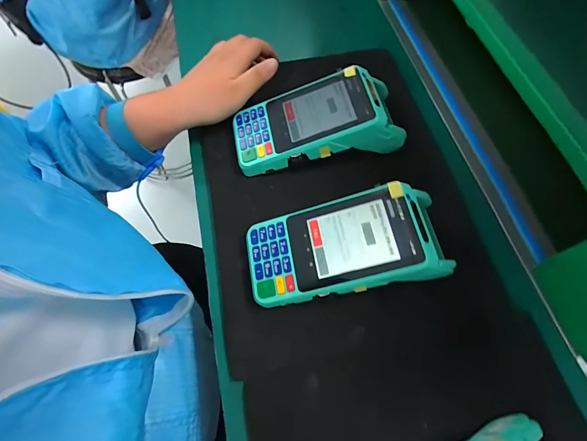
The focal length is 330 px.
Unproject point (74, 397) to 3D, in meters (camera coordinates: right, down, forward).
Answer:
(-0.108, 0.087, 0.164)

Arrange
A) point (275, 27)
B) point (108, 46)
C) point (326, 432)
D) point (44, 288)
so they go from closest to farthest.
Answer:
point (44, 288)
point (326, 432)
point (108, 46)
point (275, 27)

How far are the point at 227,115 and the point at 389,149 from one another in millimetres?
173

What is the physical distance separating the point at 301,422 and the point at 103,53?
0.798 meters

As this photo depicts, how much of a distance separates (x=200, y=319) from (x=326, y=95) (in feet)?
0.895

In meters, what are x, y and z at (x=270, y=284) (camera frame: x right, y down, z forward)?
(-0.019, 0.053, 0.273)

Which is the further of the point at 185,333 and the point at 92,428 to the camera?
the point at 185,333

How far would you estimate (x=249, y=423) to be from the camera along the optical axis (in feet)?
0.858

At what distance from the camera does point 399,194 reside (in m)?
0.265

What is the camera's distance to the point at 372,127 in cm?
30.2

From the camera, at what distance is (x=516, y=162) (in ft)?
1.081

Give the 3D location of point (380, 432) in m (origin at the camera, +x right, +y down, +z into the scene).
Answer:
(0.068, 0.166, 0.258)

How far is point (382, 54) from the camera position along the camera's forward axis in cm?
40.8

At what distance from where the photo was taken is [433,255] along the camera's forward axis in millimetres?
248

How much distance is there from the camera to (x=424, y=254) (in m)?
0.244

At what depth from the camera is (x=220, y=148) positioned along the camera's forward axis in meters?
0.356

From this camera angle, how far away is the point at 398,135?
1.064 ft

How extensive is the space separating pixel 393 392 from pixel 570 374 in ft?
0.509

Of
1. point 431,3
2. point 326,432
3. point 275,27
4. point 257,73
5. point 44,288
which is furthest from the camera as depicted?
point 275,27

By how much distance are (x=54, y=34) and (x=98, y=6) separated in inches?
5.45

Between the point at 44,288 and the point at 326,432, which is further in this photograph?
the point at 326,432

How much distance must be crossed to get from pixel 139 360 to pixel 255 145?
0.213m

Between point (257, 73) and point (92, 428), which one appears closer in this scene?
point (92, 428)
